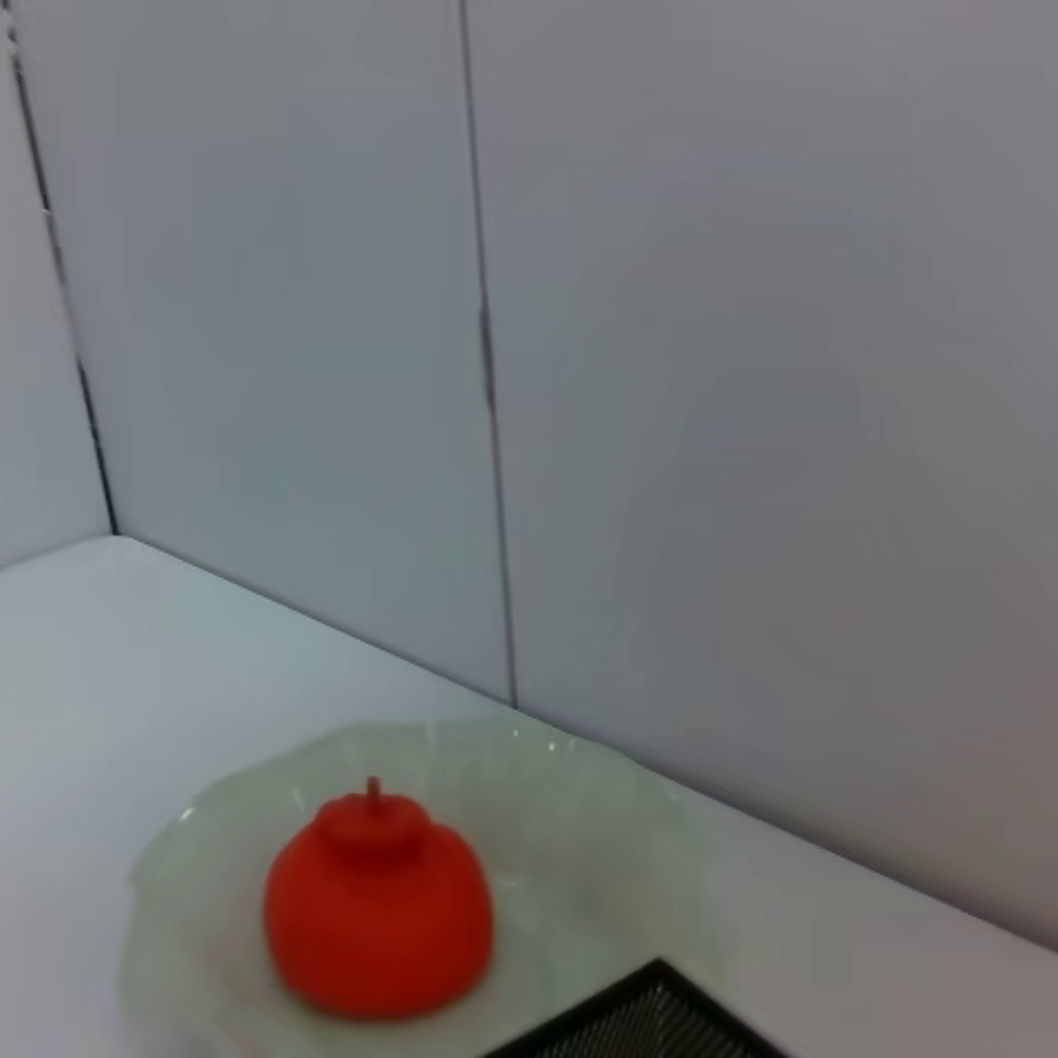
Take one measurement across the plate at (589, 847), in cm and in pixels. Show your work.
Real size ≈ 21.1 cm
Opposite edges: (134, 907), (704, 873)
Size in pixels = √((704 - 134)² + (907 - 873)²) = 571 px
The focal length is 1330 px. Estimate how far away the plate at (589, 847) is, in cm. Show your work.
Depth = focal length · real size / size in pixels = 1330 · 21.1 / 571 = 49.1 cm
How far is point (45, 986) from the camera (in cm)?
52.6
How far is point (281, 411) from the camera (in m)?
0.76
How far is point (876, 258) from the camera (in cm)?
45.5
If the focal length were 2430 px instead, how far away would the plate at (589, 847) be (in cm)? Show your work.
Depth = focal length · real size / size in pixels = 2430 · 21.1 / 571 = 89.8 cm
